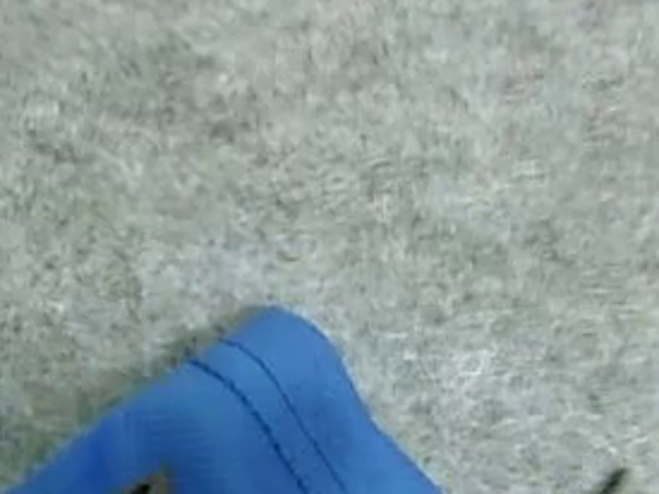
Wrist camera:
Give me the depth of the spot at pixel (478, 176). [cm] Roughly 16.0 centimetres
From where this photo was taken, how far away is the spot at pixel (245, 106)? [cm] Roughly 15.7 centimetres
How far away does the spot at pixel (418, 147) sit from the point where this was shot? [cm] Roughly 15.9 centimetres
From this vantage point, how far off is the spot at pixel (367, 22)? [cm] Roughly 16.4 centimetres
Camera distance of the spot at pixel (178, 22)? [cm] Roughly 15.9 centimetres
Would you say the spot at pixel (185, 137) lies more than 30 centimetres from where the camera is? No
how far away is the spot at pixel (367, 22) from the spot at pixel (185, 137)
[cm] Roughly 3.3 centimetres
